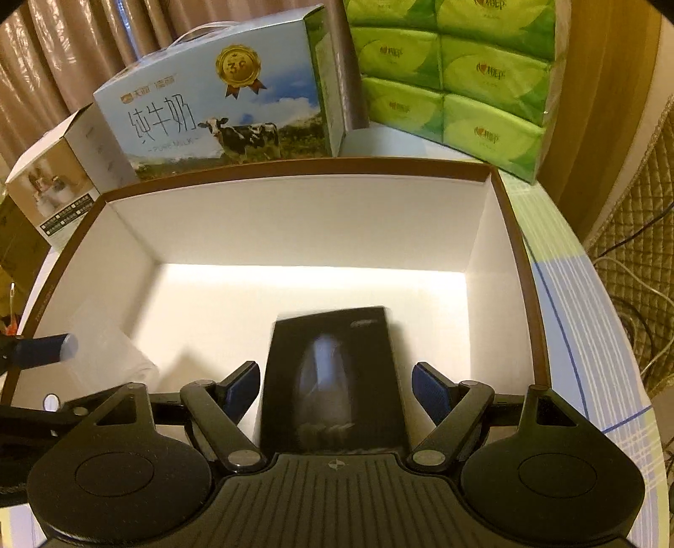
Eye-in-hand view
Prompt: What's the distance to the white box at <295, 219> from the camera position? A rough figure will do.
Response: The camera is 241 mm from the white box at <295, 219>.

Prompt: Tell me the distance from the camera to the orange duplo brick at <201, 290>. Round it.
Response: The camera can't see the orange duplo brick from here.

